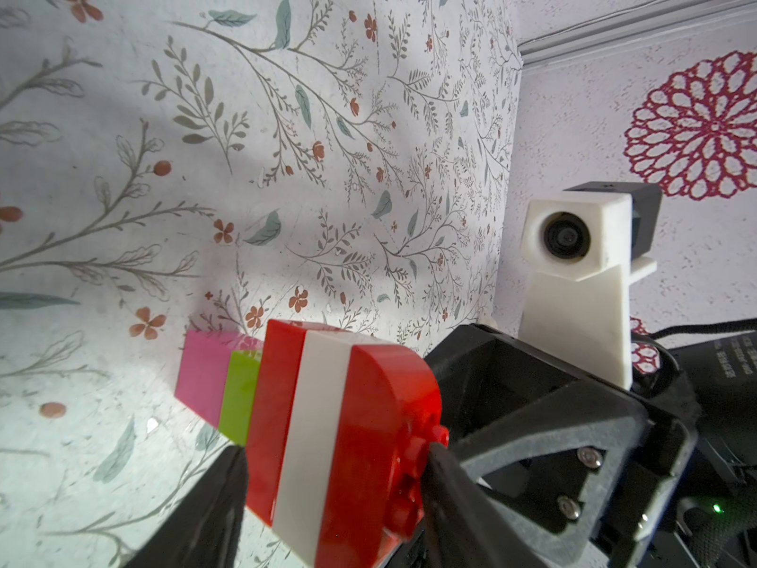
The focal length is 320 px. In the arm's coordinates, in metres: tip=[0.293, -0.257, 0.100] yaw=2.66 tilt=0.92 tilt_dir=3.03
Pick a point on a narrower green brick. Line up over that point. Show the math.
Narrower green brick: pixel (241, 392)
Where the gripper would land: (191, 371)
Gap right in the image ≈ -0.006 m (as if seen from straight overhead; perspective puts the point's pixel right of the landing spot)
Gap up in the image ≈ 0.008 m (as if seen from straight overhead; perspective puts the point's pixel below the landing spot)
Image right, in the arm's axes = (cos(yaw), sin(yaw)) = (cos(2.66), sin(2.66)) = (-0.886, 0.463)
Image up, in the arm's axes = (-sin(yaw), cos(yaw)) = (-0.463, -0.886)
Move = gap right · image right + gap up · image up = -0.006 · (-0.886, 0.463) + 0.008 · (-0.463, -0.886) = (0.002, -0.010) m
New position = tip + move = (0.293, -0.257) + (0.002, -0.010) = (0.295, -0.267) m
Distance to move = √(0.002² + (-0.010)²) = 0.010 m
Already lined up (within 0.02 m)? 0.010 < 0.02, so yes
